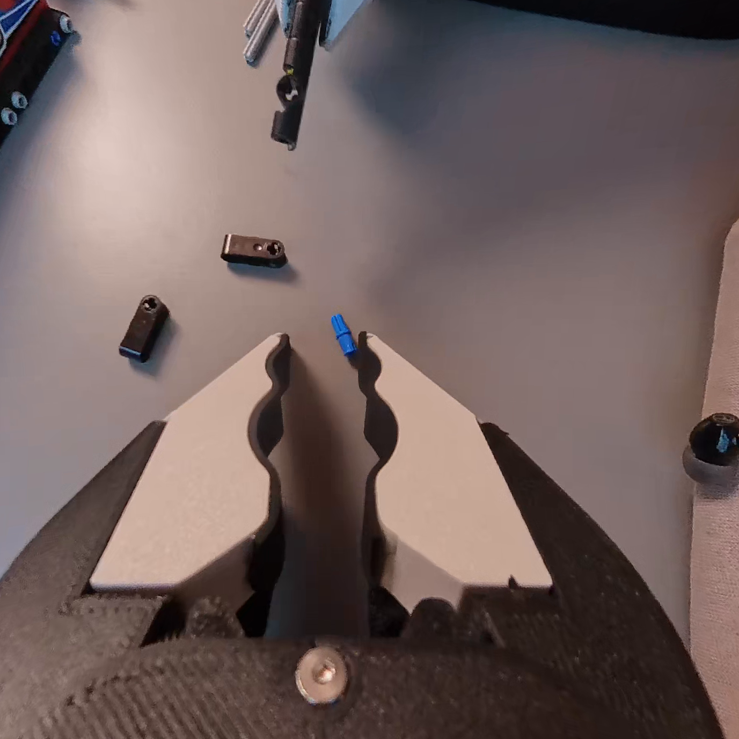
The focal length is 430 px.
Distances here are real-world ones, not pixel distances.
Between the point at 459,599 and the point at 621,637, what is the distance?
0.021 metres

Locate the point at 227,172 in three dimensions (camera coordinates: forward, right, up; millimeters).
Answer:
(167, -58, 78)

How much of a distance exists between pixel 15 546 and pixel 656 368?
0.228 metres

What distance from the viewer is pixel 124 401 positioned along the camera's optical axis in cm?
14.1

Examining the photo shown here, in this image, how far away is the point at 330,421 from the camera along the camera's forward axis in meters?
0.149

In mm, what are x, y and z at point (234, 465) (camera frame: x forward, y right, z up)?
(81, -27, -19)

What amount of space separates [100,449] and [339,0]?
0.153 m

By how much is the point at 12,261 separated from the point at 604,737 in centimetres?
20.3

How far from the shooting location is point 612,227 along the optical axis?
0.181 metres

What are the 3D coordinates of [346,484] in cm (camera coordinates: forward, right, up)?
(14.5, -0.9, -3.9)

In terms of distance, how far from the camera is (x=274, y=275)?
0.523 ft

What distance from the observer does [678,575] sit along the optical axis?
0.151 metres

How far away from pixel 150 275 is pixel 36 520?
0.092 meters

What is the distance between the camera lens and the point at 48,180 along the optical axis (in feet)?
0.513

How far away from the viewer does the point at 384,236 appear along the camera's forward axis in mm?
169

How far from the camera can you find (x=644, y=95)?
0.648 feet

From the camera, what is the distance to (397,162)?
0.580 ft
